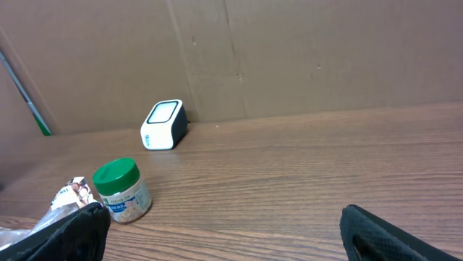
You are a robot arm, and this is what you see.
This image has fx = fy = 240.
Question: In gripper-forward terms, how far away is the green-lidded jar from the tips, in cm? A rough figure will do. Answer in JSON.
Answer: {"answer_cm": 21}

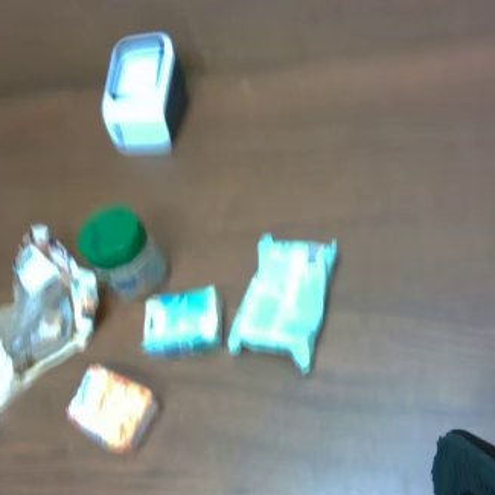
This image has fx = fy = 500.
Question: In gripper-forward terms, how far away is the green-lidded jar from the tips, in cm? A rough figure will do. Answer in JSON.
Answer: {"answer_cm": 36}

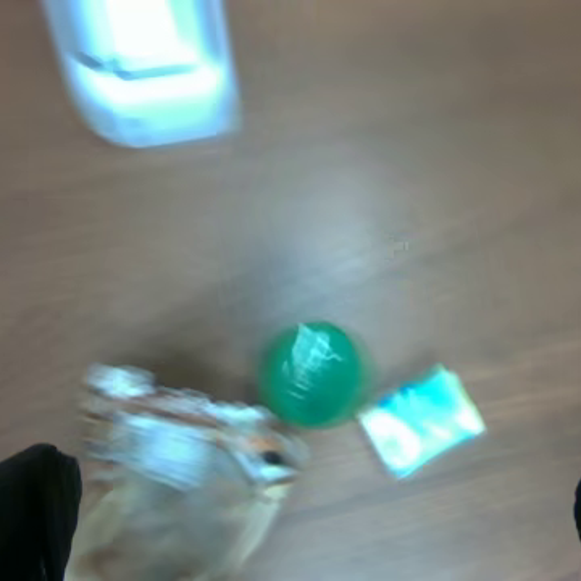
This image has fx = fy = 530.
Question: In gripper-forward terms, how far away is the green-lidded jar from the tips, in cm? A rough figure will do. Answer in JSON.
Answer: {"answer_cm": 19}

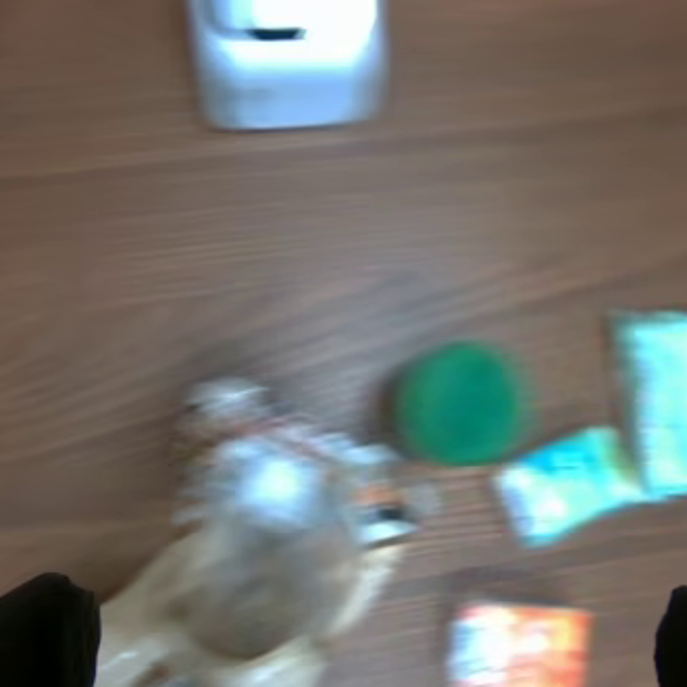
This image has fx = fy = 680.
Question: In gripper-forward terms, how far away is the green packet at column 681, row 350 from the tips, in cm? A rough figure will do. Answer in JSON.
Answer: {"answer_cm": 33}

